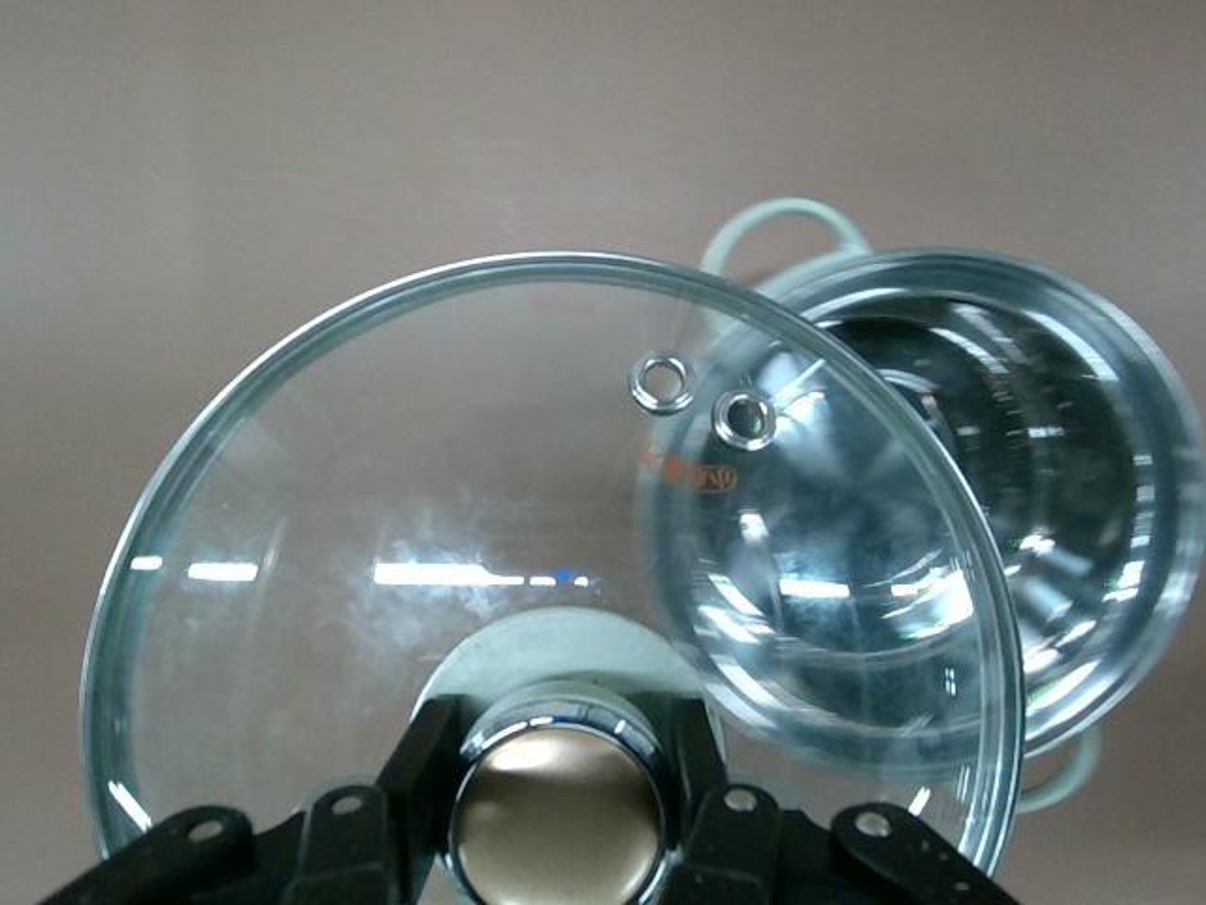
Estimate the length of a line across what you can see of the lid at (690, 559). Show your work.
Real size ≈ 22.6 cm
Edge pixels: (119, 548), (999, 565)
Size in pixels = √((999 - 119)² + (565 - 548)²) = 880 px
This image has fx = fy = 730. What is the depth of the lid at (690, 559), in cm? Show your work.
Distance = focal length × real size / size in pixels = 730 × 22.6 / 880 = 18.7 cm
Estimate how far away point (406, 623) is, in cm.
20.9
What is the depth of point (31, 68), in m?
0.440
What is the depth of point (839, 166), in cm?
41.7
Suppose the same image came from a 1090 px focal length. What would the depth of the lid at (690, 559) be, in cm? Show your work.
Distance = focal length × real size / size in pixels = 1090 × 22.6 / 880 = 28.0 cm
